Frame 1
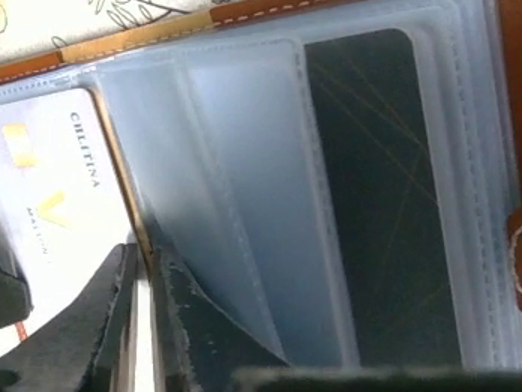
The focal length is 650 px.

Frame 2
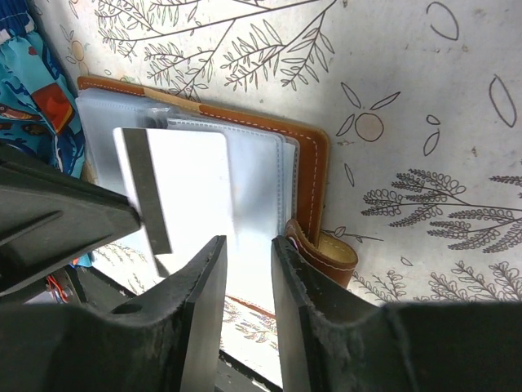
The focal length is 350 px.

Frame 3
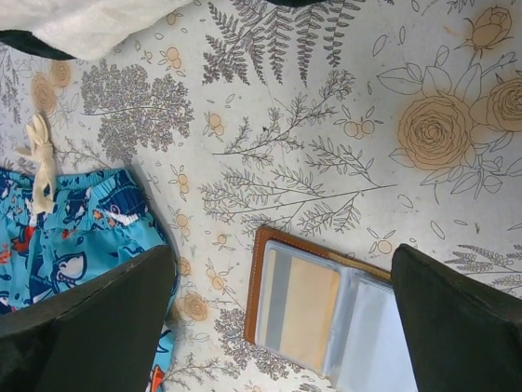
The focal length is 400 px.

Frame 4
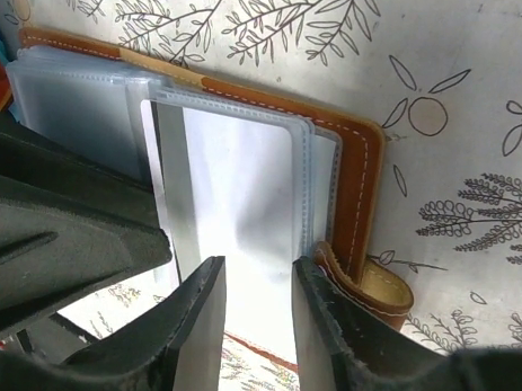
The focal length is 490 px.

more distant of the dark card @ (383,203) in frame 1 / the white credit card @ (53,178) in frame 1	the white credit card
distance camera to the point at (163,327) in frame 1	99 mm
